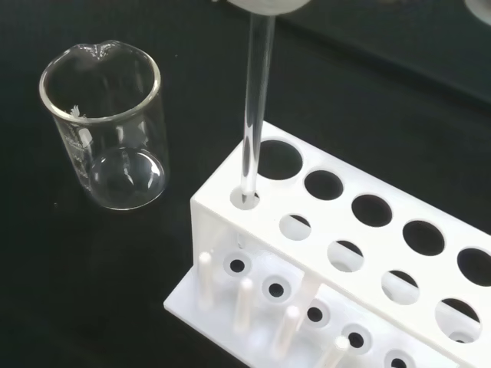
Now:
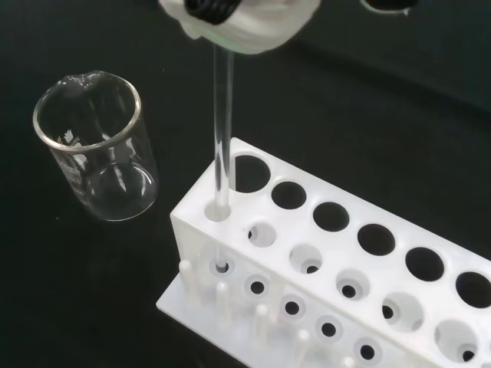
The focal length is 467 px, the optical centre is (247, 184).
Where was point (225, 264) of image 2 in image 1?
[241, 263]
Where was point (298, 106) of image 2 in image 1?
[319, 100]
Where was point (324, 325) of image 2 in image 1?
[350, 335]
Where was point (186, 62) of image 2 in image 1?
[201, 49]
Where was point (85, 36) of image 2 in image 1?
[94, 16]
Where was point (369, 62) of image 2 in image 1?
[394, 59]
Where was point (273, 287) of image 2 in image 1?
[304, 287]
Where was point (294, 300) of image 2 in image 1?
[317, 305]
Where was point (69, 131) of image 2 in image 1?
[76, 107]
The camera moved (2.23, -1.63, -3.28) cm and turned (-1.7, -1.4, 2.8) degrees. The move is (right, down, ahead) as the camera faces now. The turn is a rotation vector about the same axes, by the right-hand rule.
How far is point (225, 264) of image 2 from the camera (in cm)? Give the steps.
Same point in image 1: (241, 263)
Lens distortion: small
Corrected for the turn = (241, 263) rotated by (1.7, 1.4, -2.8) degrees = (256, 249)
Shift in x = 256 - 225 = 31 px
Pixels from centre = 256 - 247 = 9 px
Depth = (focal length * move right - pixels from centre * move ahead) / shift = (467 * 2.23 - 9 * (-3.28)) / 31 = (1041.41 - (-29.52)) / 31 = 1070.93 / 31 = 34.5 cm
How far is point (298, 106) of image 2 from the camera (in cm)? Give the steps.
Same point in image 1: (319, 100)
Lens distortion: small
Corrected for the turn = (319, 100) rotated by (1.7, 1.4, -2.8) degrees = (327, 82)
Shift in x = 327 - 298 = 29 px
Pixels from centre = 327 - 247 = 80 px
Depth = (focal length * move right - pixels from centre * move ahead) / shift = (467 * 2.23 - 80 * (-3.28)) / 29 = (1041.41 - (-262.4)) / 29 = 1303.81 / 29 = 45.0 cm
